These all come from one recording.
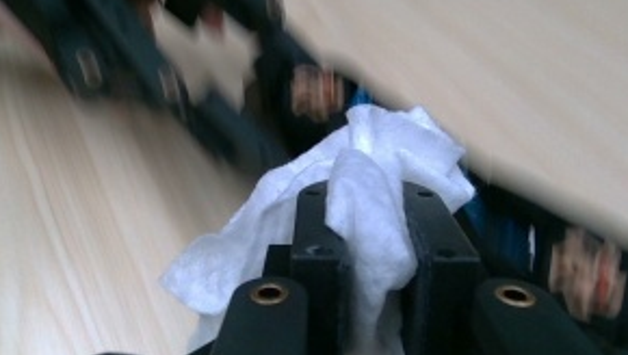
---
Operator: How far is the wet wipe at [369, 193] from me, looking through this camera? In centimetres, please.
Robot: It's about 8.4 cm away.
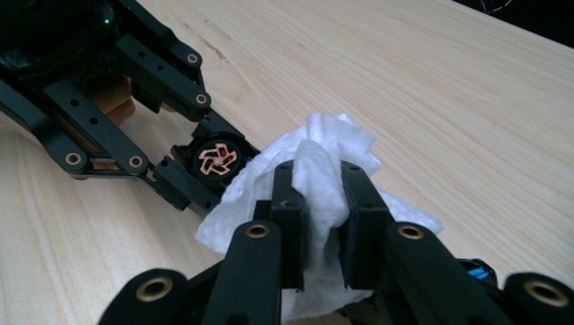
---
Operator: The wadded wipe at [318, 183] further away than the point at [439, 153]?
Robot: No.
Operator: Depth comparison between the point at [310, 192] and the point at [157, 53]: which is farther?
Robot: The more distant is the point at [157, 53].
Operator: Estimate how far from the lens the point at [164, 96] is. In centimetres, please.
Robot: Roughly 14.9 cm from the viewpoint.
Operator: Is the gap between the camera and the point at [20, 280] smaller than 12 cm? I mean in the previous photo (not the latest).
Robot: No.
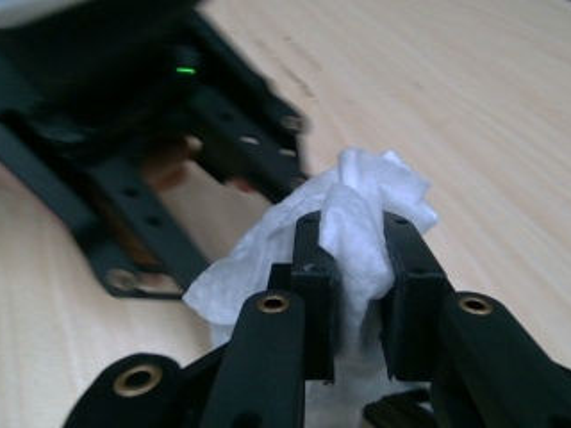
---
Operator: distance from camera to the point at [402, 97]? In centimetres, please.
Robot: It's about 28.2 cm away.
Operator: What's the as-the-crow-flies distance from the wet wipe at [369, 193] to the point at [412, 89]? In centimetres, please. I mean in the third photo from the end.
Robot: I get 18.1 cm.
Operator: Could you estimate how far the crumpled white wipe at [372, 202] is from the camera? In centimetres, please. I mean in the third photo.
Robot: The crumpled white wipe at [372, 202] sits about 9.5 cm away.
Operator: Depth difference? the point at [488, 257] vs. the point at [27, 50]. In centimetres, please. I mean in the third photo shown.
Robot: It's 11.0 cm deeper.
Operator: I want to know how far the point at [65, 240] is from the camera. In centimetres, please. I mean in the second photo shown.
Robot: It's roughly 16.8 cm from the lens.
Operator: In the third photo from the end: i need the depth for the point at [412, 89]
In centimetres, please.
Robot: 25.2 cm, roughly.
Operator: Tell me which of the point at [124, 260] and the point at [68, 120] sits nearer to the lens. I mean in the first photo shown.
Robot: Looks like the point at [124, 260].
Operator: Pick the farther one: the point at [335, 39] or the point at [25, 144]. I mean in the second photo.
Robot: The point at [335, 39] is more distant.
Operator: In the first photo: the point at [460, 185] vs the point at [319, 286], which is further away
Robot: The point at [460, 185] is the more distant one.
